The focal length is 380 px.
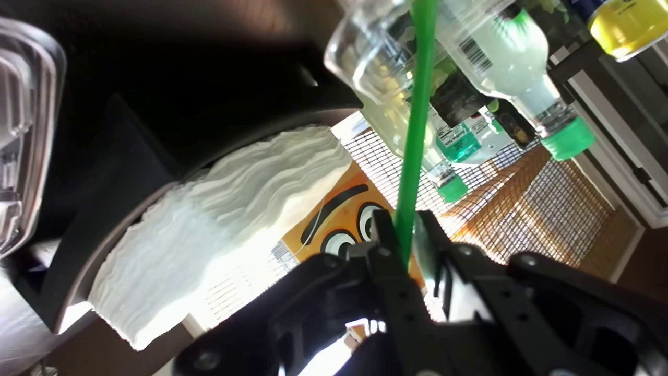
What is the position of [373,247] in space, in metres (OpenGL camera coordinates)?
(0.012, -0.020, -0.132)

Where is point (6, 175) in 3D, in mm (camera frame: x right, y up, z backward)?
(-131, 6, -152)

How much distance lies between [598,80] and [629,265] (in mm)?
1040

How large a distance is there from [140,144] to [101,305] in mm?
161

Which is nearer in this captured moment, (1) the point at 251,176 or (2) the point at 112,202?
(2) the point at 112,202

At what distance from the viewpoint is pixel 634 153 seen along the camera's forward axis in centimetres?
191.0

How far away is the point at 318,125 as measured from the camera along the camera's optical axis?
0.32 meters

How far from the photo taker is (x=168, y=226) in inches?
8.09

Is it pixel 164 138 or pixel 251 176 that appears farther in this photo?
pixel 251 176

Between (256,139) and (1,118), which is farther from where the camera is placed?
(256,139)

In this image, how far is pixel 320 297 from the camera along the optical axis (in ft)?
0.35

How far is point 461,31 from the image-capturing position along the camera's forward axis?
0.731 ft

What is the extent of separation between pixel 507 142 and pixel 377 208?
250mm

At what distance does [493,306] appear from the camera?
9.2 cm

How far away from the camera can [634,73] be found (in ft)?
7.55

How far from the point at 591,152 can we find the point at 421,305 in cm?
219.0

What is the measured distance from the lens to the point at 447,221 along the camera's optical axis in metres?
1.52

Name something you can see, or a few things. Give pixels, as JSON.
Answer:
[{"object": "handle", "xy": [417, 105]}]
